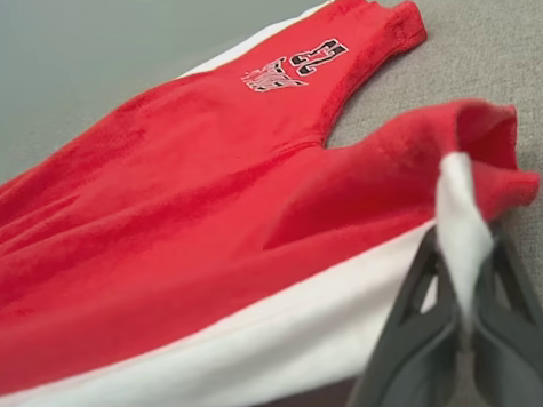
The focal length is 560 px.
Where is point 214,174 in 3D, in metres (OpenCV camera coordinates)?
(-0.023, -0.013, 0.266)

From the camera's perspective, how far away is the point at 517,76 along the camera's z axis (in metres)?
0.222

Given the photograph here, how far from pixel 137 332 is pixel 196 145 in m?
0.162

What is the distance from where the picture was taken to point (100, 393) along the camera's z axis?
148mm

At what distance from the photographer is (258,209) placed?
0.234 m

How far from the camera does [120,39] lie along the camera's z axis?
921 mm

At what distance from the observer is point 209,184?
0.848ft

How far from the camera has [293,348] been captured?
130mm

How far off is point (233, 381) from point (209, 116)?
212 millimetres

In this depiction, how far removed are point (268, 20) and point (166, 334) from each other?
2.296 ft

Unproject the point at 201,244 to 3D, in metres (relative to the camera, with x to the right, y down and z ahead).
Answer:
(-0.026, 0.016, 0.238)

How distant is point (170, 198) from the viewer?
0.864 feet

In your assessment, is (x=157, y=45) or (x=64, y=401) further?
(x=157, y=45)

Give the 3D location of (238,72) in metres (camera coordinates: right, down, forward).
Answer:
(-0.018, -0.076, 0.348)

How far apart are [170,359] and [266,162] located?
0.127 metres

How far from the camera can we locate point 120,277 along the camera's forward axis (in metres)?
0.246

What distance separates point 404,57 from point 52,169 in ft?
0.664

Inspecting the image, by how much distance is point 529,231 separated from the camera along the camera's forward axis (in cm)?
16.6
